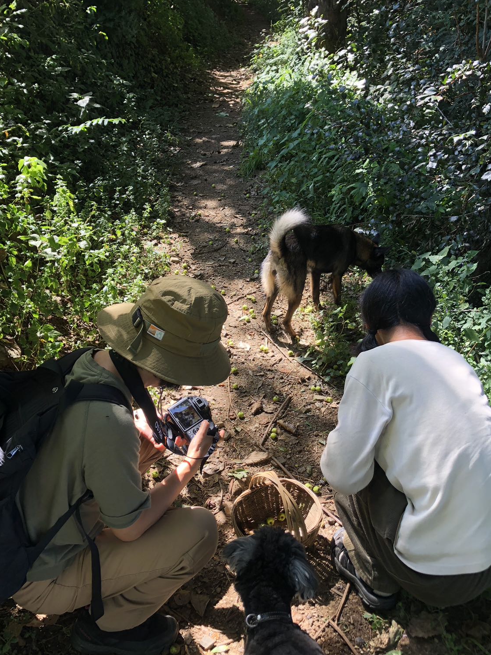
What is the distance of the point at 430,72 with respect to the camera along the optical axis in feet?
18.8

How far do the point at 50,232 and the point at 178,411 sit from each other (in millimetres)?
2688

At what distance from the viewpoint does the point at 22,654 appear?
7.33ft

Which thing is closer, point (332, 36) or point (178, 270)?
point (178, 270)

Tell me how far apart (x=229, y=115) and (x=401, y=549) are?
10323 mm

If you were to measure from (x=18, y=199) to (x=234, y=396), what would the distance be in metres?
2.72

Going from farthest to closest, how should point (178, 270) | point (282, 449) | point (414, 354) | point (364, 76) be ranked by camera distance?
1. point (364, 76)
2. point (178, 270)
3. point (282, 449)
4. point (414, 354)

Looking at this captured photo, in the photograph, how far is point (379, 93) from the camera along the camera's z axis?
6167mm

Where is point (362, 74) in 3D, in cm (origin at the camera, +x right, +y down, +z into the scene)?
(196, -422, 719)

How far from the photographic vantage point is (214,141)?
907 centimetres

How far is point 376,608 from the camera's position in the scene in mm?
2403

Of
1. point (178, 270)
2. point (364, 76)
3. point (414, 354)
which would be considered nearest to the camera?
point (414, 354)

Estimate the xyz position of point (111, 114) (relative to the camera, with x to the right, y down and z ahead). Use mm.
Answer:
(-2340, -3710, 7535)

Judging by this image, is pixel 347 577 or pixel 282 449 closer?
pixel 347 577

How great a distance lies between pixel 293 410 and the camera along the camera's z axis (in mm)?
3889

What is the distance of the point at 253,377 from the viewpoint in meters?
4.21

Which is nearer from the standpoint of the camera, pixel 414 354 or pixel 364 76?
pixel 414 354

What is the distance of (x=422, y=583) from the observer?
76.5 inches

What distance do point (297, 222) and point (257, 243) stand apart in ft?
5.88

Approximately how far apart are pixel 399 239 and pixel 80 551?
442cm

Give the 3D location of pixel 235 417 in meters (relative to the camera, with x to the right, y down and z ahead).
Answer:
(-0.09, 0.80, 3.82)

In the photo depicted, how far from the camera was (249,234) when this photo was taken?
6211 millimetres

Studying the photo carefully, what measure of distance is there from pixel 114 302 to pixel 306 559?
282 centimetres
